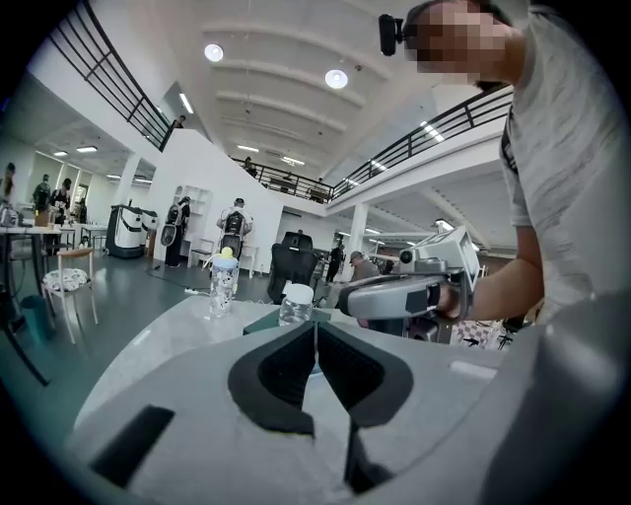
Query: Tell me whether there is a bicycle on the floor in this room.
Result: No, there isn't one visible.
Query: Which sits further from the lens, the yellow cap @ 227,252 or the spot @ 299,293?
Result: yellow cap
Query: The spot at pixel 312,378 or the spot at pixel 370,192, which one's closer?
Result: spot at pixel 312,378
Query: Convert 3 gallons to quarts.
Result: 3 gallons is equal to 12 quarts.
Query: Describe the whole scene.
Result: A fisheye view shows a large, bright indoor workspace with white walls, a curved ceiling and an upper level with black railings. Black gripper jaws are in the foreground near a table with clear containers, and a person in a grey shirt holds a handheld device on the right. Other people, chairs, tables and equipment are spread across the room behind.
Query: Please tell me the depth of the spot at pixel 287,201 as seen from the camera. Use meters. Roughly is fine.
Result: 5.3
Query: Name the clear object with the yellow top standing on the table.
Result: A plastic bottle.
